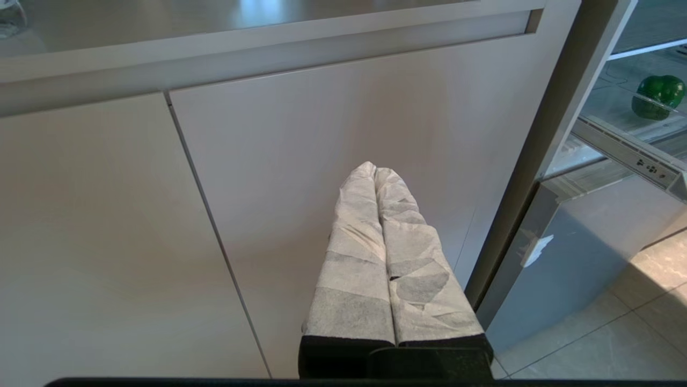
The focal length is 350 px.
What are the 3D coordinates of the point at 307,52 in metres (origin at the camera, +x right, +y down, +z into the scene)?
(-0.037, -0.147, 0.355)

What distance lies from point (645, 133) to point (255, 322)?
830 mm

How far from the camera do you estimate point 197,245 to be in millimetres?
442

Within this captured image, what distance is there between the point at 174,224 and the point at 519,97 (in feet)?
1.68

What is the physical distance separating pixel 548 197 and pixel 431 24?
1.372ft

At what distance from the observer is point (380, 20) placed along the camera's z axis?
35.5 centimetres

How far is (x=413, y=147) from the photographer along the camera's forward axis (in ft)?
1.63

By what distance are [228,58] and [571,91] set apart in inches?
20.20

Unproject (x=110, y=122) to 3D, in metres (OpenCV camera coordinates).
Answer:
(-0.208, -0.066, 0.311)

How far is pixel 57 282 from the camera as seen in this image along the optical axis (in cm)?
39.1

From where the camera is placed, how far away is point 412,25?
371 mm

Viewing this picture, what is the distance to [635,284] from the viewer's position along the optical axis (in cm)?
136.0

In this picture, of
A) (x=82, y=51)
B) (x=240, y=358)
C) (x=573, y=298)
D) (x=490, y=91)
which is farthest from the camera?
(x=573, y=298)

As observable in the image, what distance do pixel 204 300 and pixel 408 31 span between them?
454 millimetres

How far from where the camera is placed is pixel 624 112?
26.67 inches

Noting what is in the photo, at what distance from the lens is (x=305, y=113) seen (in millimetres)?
389

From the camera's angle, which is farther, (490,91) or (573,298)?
(573,298)

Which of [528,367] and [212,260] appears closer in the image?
[212,260]

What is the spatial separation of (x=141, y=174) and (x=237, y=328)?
1.148 ft

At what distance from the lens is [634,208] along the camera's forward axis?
78.8cm

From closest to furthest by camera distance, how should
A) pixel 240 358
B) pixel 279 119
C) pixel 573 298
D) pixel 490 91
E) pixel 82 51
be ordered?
pixel 82 51 < pixel 279 119 < pixel 490 91 < pixel 240 358 < pixel 573 298

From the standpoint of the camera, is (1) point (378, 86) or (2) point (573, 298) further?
(2) point (573, 298)

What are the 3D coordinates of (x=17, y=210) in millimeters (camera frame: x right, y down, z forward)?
(-303, 13, 323)
